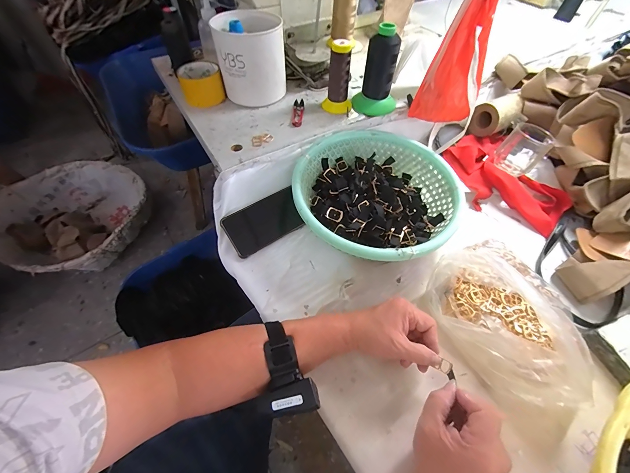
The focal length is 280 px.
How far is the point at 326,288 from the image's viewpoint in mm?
448

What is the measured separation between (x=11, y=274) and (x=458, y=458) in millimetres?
1780

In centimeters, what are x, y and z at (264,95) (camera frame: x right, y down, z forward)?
(-10.6, -29.9, 58.8)

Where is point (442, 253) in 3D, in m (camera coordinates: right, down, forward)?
(0.221, 0.029, 0.482)

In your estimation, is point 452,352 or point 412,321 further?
point 452,352

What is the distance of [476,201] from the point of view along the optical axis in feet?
1.823

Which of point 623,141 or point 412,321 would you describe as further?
point 623,141

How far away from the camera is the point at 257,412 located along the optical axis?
0.316 metres

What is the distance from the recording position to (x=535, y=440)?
1.133ft

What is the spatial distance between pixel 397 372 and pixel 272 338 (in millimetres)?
179

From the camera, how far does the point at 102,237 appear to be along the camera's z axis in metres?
1.345

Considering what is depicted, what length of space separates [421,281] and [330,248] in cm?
15.9

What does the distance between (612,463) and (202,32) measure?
988mm

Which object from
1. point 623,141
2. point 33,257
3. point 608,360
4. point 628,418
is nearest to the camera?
point 628,418

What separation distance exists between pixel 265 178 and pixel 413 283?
1.027ft

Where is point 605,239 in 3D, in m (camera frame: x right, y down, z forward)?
(0.491, 0.005, 0.469)

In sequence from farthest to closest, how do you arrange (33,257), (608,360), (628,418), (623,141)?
(33,257)
(623,141)
(608,360)
(628,418)

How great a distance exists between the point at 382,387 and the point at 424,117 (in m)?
0.479

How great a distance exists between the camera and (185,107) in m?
0.651

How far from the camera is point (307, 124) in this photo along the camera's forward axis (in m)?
0.536

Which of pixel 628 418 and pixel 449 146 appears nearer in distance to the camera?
pixel 628 418

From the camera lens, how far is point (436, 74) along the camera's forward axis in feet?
1.607

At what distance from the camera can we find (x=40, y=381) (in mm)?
225
